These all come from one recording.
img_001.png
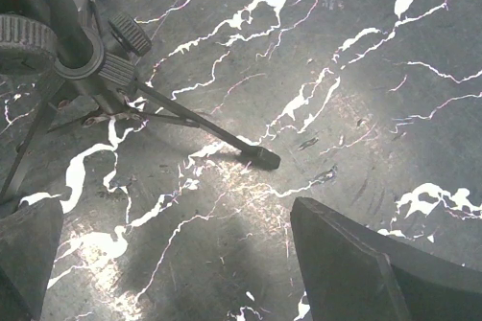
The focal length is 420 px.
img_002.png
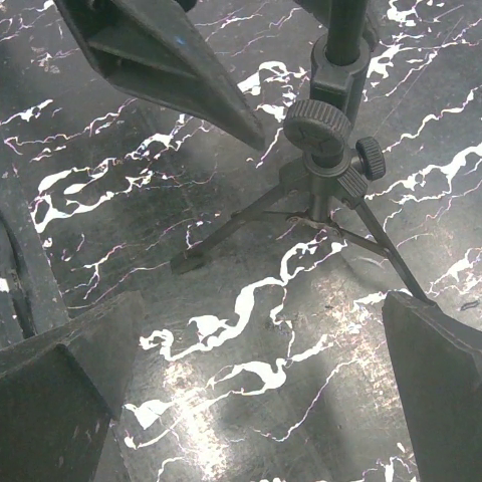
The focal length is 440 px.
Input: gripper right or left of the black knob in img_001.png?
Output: right
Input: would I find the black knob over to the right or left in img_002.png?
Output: right
